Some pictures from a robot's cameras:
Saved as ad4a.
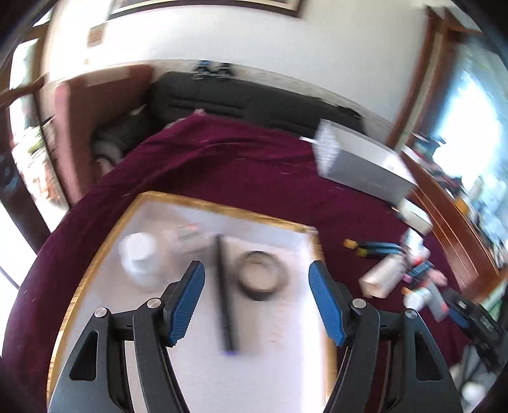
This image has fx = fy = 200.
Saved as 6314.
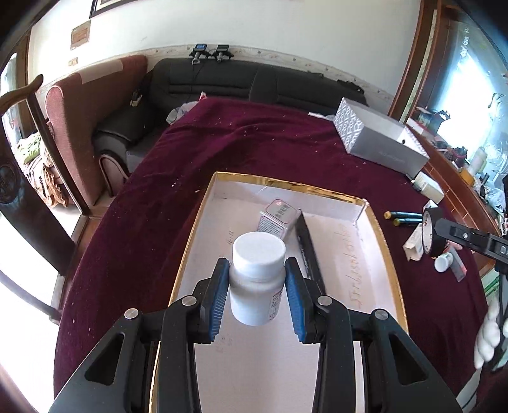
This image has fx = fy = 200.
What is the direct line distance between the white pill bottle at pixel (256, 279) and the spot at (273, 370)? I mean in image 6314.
4.3 inches
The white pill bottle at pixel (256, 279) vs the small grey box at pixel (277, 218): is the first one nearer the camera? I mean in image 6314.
yes
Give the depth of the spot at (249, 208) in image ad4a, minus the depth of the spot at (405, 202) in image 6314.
-2.3 inches
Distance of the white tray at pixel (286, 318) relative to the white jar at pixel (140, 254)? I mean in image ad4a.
6.2 inches
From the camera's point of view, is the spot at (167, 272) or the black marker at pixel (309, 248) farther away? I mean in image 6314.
the black marker at pixel (309, 248)
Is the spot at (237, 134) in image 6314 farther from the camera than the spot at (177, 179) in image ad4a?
yes
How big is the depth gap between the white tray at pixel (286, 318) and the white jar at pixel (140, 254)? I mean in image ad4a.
1.8 inches
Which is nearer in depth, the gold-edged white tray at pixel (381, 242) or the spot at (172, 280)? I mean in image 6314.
the spot at (172, 280)
